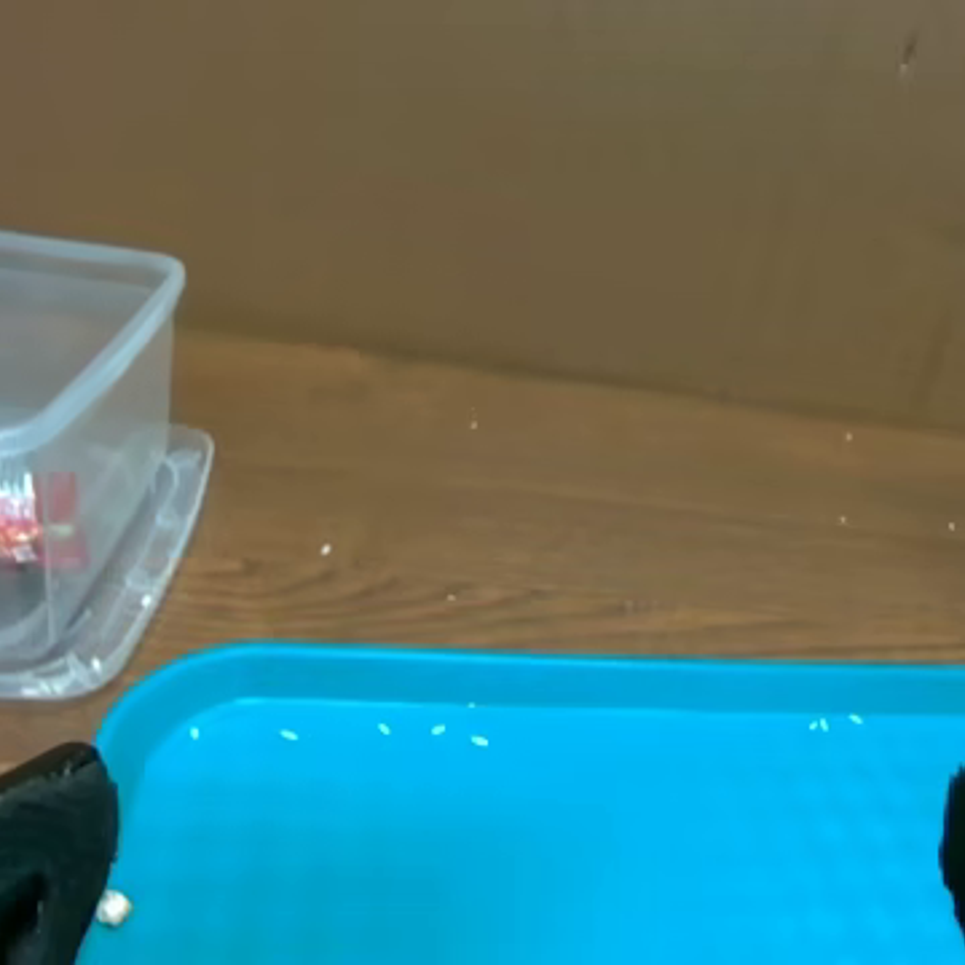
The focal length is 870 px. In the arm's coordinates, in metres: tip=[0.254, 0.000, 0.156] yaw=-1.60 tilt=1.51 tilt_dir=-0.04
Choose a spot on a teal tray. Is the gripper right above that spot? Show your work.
Teal tray: pixel (403, 805)
Going straight down, the gripper lands: below the image
Gap right in the image ≈ -0.015 m
Gap up in the image ≈ 0.133 m
Image right, in the arm's axes = (cos(yaw), sin(yaw)) = (cos(-1.60), sin(-1.60)) = (-0.029, -1.000)
Image up, in the arm's axes = (-sin(yaw), cos(yaw)) = (1.000, -0.029)
Move = gap right × image right + gap up × image up = -0.015 × (-0.029, -1.000) + 0.133 × (1.000, -0.029) = (0.133, 0.011) m
New position = tip + move = (0.254, 0.000) + (0.133, 0.011) = (0.387, 0.011) m
Distance to move = √(0.133² + 0.011²) = 0.133 m
Lined up (within 0.02 m)? 0.133 ≥ 0.02, so no
